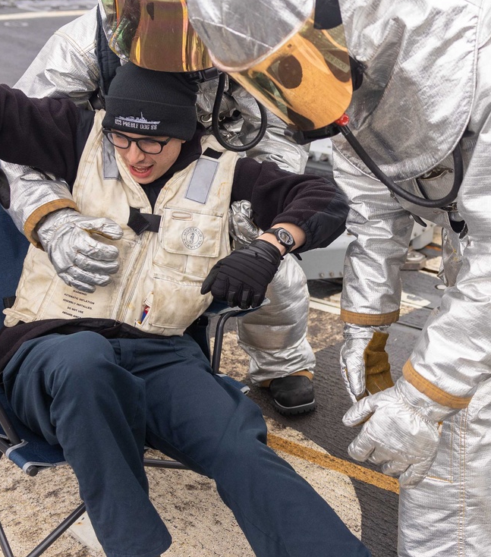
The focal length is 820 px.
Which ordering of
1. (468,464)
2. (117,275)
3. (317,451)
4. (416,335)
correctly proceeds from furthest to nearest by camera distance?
(416,335) → (317,451) → (117,275) → (468,464)

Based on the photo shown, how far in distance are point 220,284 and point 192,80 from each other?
0.70m

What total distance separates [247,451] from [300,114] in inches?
35.1

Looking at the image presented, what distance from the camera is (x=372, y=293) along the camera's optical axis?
2.44m

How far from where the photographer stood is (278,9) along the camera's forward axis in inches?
59.6

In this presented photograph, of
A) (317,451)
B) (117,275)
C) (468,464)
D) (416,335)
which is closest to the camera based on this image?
(468,464)

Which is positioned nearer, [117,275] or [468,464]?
[468,464]

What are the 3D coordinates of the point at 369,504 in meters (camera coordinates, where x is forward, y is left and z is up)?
(2.70, -0.41, -0.74)

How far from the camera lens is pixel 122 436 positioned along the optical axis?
2119 millimetres

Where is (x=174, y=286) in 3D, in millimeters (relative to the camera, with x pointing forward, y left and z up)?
(2384, 204, -23)

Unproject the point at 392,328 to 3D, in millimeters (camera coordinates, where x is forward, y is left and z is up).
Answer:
(3852, -693, -238)

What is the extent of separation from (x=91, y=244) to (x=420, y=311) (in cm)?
213

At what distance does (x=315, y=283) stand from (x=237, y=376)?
108 cm

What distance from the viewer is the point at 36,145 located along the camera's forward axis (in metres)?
2.53

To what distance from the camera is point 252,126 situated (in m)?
3.03

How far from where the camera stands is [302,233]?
2.34 metres

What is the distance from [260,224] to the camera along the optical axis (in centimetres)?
255

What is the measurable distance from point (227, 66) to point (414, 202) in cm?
51

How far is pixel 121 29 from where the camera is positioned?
2480 millimetres

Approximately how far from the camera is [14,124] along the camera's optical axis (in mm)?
2484

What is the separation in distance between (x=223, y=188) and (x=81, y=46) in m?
0.89
